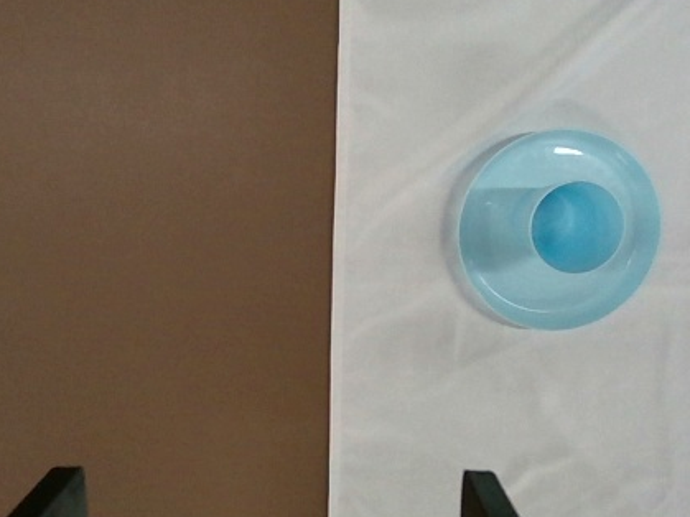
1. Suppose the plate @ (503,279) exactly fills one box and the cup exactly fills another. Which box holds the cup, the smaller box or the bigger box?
the smaller box
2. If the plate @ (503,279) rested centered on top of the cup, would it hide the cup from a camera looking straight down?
yes
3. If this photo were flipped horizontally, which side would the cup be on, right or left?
left
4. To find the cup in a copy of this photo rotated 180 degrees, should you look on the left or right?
left
